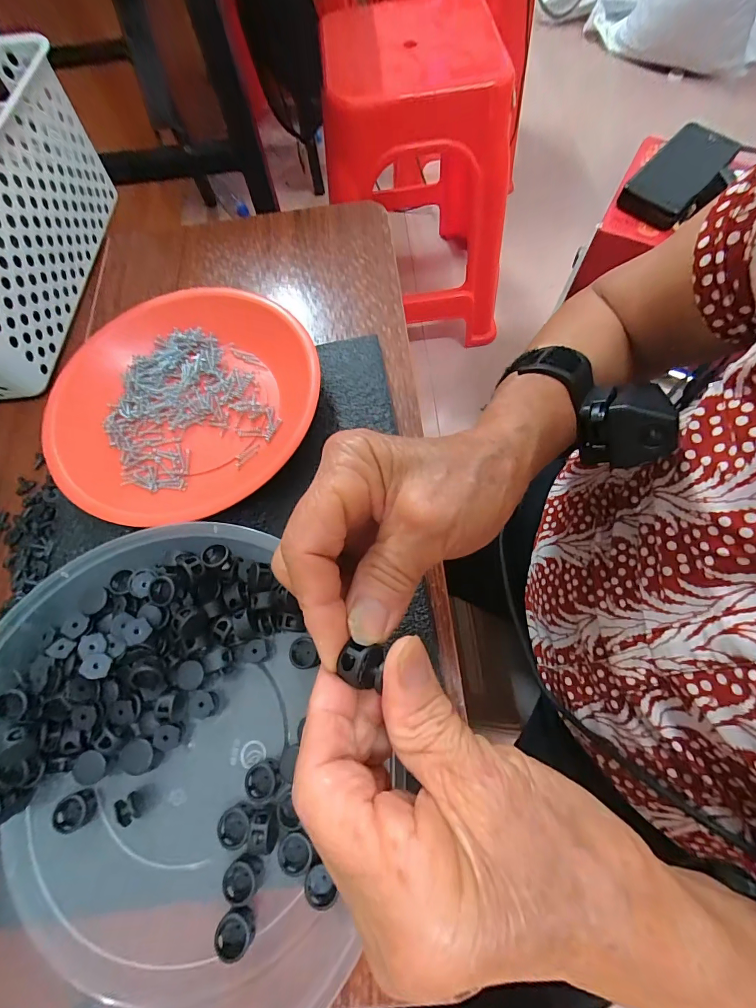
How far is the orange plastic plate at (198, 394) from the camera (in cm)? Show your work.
Endpoints: (45, 406), (317, 406)
Physical span ≈ 19.9 cm
Span in pixels = 317 - 45 = 272 px
Focal length ≈ 390 px
Depth = focal length · physical span / span in pixels = 390 · 19.9 / 272 = 28.5 cm
